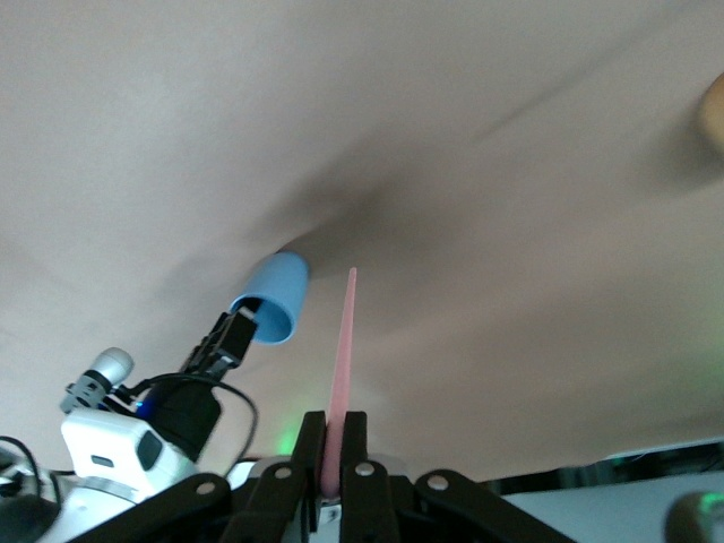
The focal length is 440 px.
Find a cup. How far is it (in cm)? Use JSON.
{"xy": [273, 296], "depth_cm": 49.7}
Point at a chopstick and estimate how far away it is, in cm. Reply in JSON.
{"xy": [342, 341], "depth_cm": 21.9}
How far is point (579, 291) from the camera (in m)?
0.549
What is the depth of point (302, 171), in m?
0.490
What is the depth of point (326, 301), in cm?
62.4
